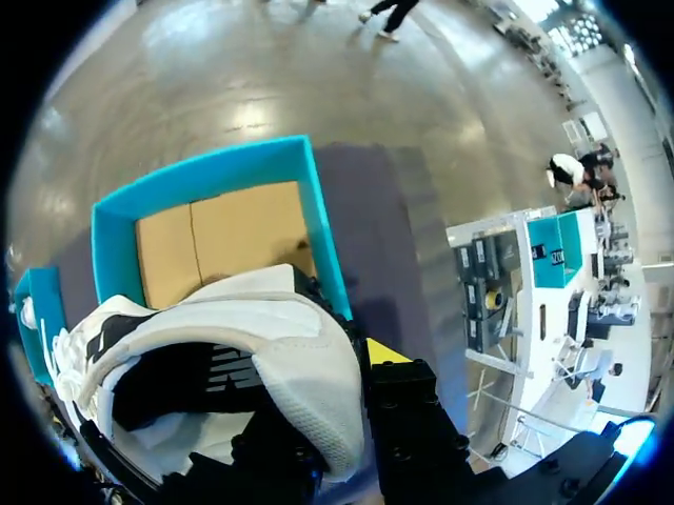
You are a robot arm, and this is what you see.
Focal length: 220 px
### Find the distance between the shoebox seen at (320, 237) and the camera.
11 inches.

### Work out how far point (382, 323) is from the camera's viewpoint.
17 inches.

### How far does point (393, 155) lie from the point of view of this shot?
18 inches.

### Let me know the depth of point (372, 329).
17 inches.

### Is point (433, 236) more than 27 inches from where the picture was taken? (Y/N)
N.

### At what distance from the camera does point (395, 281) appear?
17 inches.

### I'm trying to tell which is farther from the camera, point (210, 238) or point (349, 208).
Point (349, 208).

